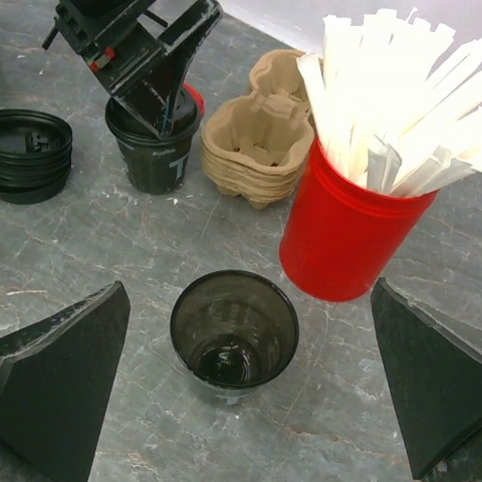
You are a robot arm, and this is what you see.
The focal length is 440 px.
| side shift to align with the lidless black cup @ (x=233, y=318) (cm; positive means right) | -1.6 |
| TCP approach offset of the lidless black cup @ (x=233, y=318) (cm) | 10.1 |
